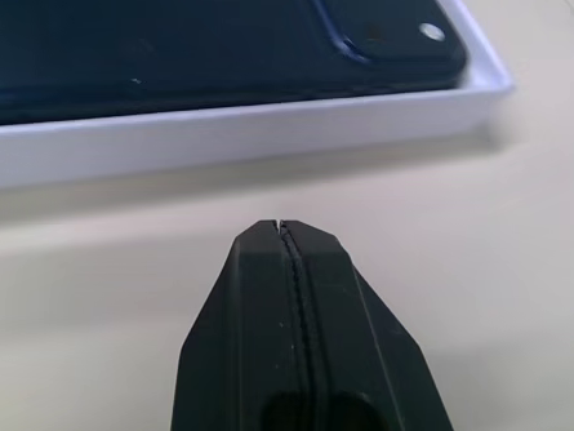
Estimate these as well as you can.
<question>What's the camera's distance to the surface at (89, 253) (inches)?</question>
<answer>4.1 in</answer>
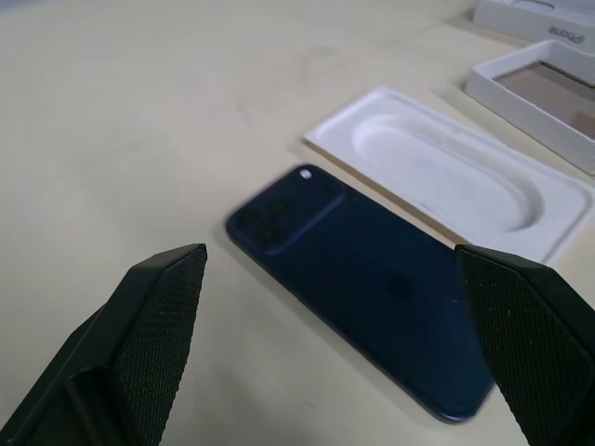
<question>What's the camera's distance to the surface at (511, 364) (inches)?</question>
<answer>3.0 in</answer>
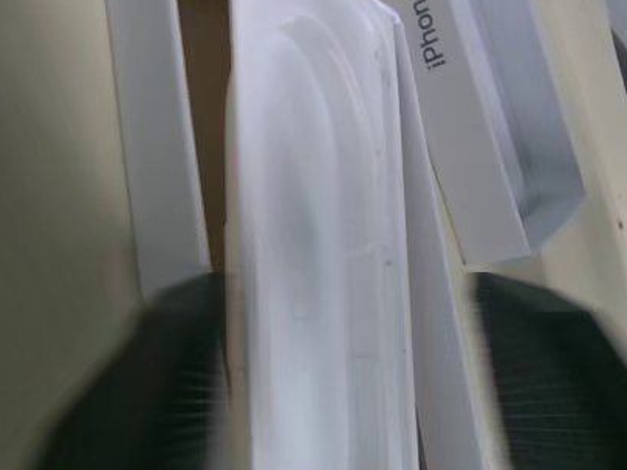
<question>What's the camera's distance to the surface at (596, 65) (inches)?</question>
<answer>22.8 in</answer>
